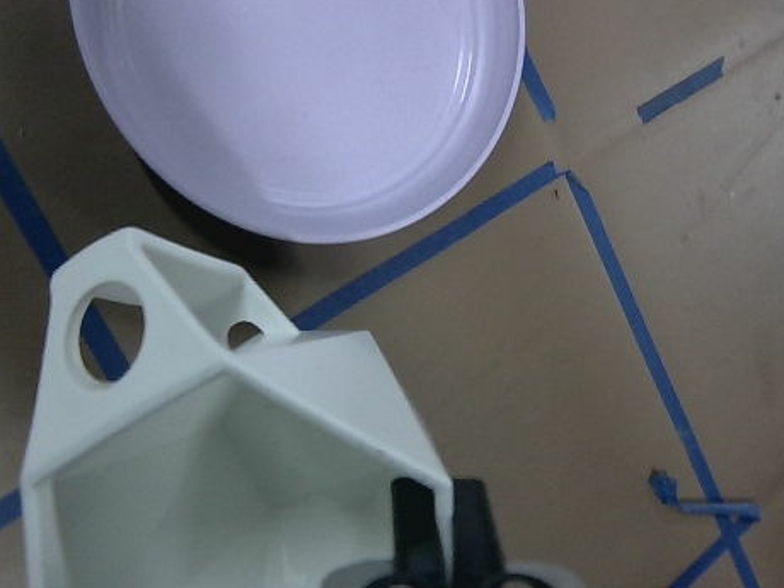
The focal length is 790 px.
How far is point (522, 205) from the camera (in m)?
0.397
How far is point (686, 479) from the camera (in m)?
0.439
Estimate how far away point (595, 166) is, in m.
0.417
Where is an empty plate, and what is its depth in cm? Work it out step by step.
Location: (295, 23)
Endpoints: (75, 34), (525, 34)
Size in the image = 525 - 75 = 450 px
Physical size ~ 19.5 cm
Distance = focal length * physical size / size in the image = 790 * 19.5 / 450 = 34.2 cm
